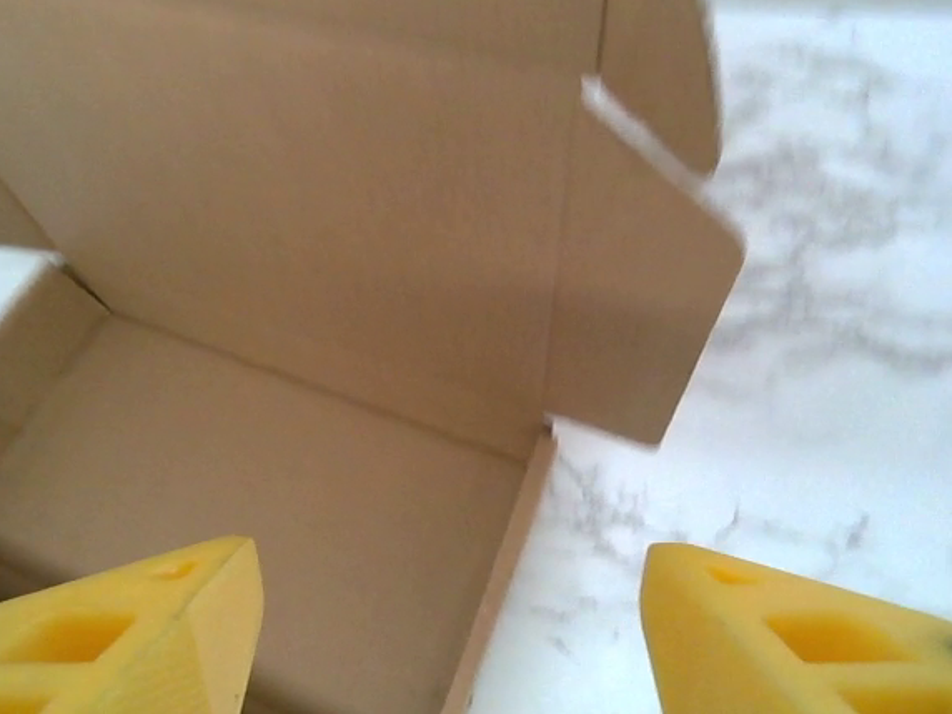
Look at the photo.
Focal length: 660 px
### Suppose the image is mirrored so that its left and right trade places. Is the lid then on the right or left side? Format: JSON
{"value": "right"}

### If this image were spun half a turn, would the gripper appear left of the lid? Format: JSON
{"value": "yes"}

